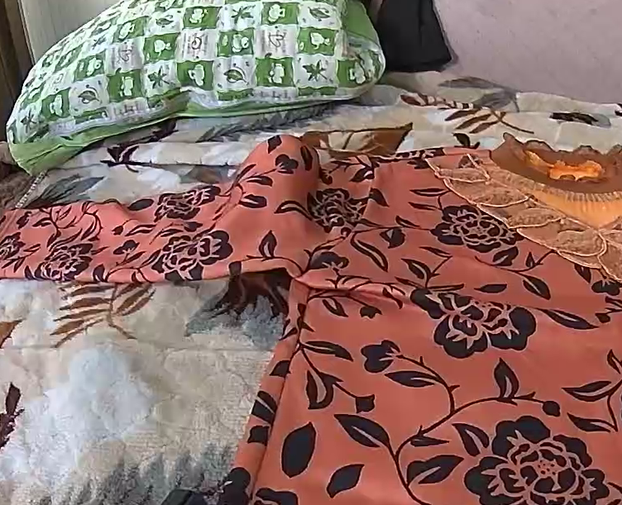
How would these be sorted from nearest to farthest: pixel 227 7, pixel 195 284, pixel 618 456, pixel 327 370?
pixel 618 456 < pixel 327 370 < pixel 195 284 < pixel 227 7

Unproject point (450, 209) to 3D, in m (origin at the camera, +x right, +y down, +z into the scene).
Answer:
(0.124, -0.041, 0.446)

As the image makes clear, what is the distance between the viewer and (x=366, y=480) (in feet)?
0.793

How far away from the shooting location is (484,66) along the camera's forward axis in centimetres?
65.0

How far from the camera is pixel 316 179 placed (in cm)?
47.5

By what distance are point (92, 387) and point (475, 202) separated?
1.152 ft

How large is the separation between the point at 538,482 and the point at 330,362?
0.143 meters

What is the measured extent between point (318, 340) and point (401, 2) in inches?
21.70

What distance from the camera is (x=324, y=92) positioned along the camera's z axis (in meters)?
0.605

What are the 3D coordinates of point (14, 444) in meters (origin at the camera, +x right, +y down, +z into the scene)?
(-0.215, 0.117, 0.294)

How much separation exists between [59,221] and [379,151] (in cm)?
37.0

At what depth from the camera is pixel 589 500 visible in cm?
20.6

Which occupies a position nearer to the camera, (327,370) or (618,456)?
(618,456)

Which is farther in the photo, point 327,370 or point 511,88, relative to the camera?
point 511,88

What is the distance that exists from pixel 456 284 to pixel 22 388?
0.339 meters

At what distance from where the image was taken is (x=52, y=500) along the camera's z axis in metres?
0.256

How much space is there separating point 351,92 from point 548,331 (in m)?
0.410

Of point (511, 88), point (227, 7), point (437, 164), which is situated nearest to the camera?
point (437, 164)

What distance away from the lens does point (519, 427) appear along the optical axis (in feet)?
0.822

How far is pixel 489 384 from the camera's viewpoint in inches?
10.84

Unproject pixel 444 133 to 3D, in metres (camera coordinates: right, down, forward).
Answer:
(0.145, -0.139, 0.554)

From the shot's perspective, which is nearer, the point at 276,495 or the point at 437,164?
the point at 276,495

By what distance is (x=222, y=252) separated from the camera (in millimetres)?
395
